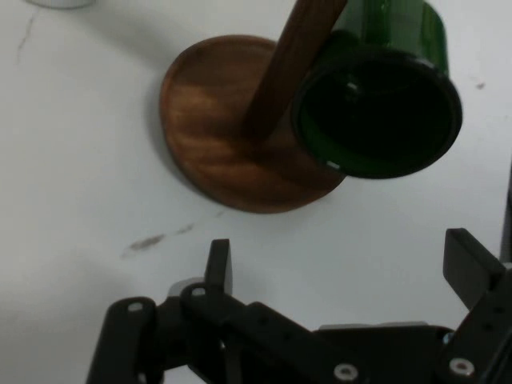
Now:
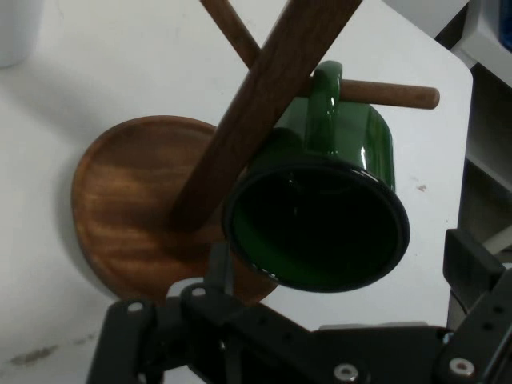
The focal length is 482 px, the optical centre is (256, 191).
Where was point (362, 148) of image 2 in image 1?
[417, 37]
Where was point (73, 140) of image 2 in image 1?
[153, 65]
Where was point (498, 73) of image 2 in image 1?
out of view
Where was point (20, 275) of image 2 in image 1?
[128, 180]
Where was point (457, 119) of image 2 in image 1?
out of view
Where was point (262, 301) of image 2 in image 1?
[329, 196]
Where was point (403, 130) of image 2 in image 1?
[462, 31]
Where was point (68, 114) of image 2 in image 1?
[145, 42]
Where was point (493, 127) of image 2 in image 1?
out of view
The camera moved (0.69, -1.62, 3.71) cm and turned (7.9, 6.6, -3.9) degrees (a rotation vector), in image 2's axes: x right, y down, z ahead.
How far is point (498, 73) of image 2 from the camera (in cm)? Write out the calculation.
Match in image 1: out of view, so can't triangulate
Depth by eye ≈ 101.4 cm
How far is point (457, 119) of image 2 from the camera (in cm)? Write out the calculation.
Match in image 1: out of view, so can't triangulate
Depth by eye ≈ 55.6 cm
